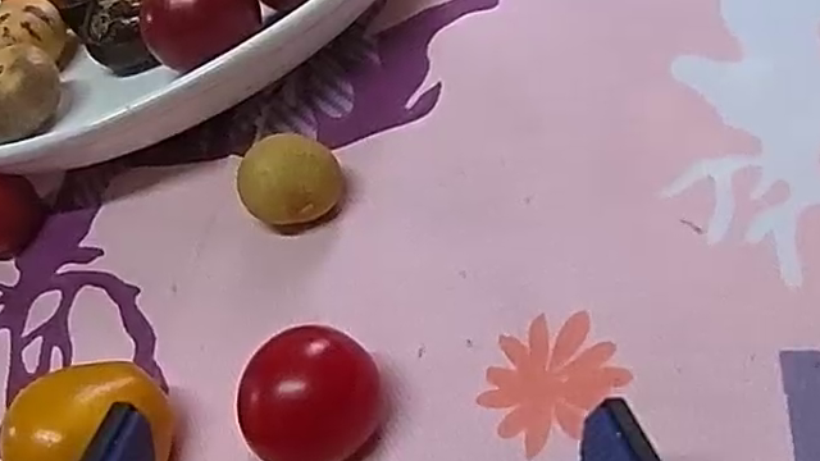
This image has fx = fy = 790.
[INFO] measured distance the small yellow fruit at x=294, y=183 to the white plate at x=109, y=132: 62mm
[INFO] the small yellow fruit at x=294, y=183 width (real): 29mm
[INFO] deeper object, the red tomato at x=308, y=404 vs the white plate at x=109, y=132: the white plate
